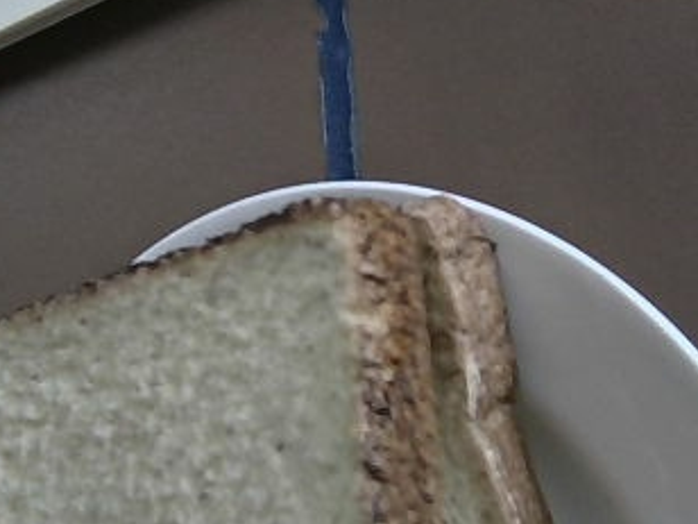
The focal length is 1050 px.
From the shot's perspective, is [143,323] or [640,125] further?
[640,125]

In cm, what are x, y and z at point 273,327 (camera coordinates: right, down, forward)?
(-1.1, 1.0, 15.4)

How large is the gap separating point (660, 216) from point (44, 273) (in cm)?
18.2

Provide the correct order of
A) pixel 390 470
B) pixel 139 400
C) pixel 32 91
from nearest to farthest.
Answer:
pixel 390 470
pixel 139 400
pixel 32 91

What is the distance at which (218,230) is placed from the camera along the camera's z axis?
0.230 metres

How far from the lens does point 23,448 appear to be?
0.180 m

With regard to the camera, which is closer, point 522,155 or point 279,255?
point 279,255

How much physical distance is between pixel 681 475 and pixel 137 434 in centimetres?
8.9

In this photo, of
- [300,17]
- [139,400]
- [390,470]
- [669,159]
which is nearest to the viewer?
[390,470]

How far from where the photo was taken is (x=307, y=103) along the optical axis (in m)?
0.266

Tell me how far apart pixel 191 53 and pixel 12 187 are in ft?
0.257

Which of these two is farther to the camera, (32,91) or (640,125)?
(32,91)

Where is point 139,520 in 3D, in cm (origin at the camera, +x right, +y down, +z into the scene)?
(-3.3, 4.1, 16.3)

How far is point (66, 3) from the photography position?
0.304 metres

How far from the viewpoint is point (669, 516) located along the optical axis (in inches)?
6.96

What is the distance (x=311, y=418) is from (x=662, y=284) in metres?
0.093

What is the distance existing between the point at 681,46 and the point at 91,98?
172mm

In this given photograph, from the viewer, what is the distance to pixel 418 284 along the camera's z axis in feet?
0.522

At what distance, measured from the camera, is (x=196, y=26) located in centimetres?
29.2

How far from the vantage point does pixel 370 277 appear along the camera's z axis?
0.151 meters

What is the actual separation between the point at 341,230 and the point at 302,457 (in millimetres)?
33

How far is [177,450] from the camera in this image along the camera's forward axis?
6.31 inches

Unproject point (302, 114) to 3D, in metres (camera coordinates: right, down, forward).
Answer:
(-0.012, -0.037, 0.266)
